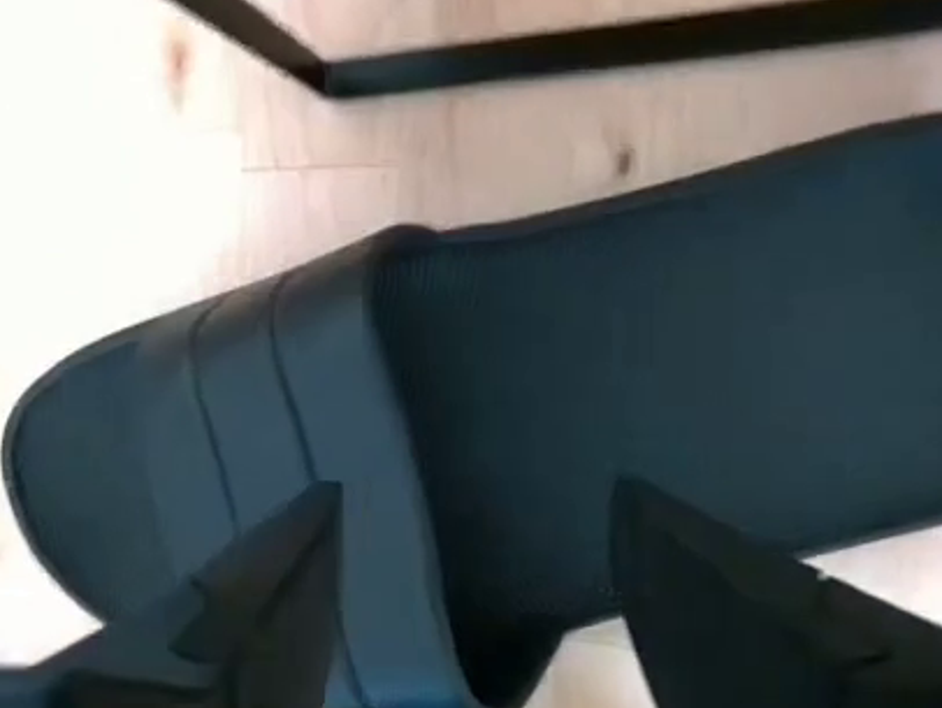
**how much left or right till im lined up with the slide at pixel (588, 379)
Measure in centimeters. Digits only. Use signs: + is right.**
+3.0

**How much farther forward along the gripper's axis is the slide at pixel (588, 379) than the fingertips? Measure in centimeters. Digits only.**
5.8

